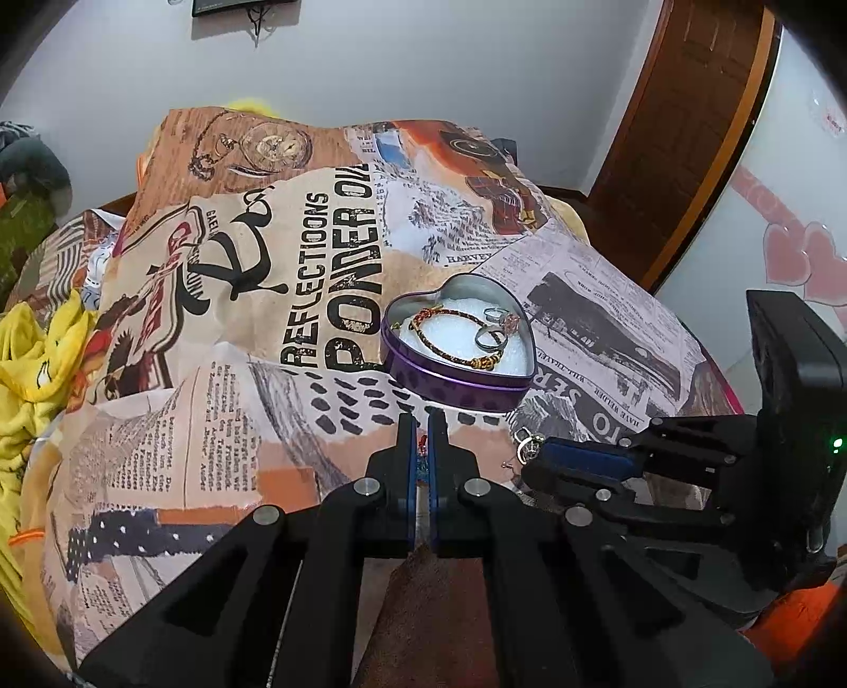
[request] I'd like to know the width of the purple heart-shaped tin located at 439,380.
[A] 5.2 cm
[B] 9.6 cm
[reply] B
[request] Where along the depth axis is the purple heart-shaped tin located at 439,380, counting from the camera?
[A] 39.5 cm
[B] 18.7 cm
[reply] B
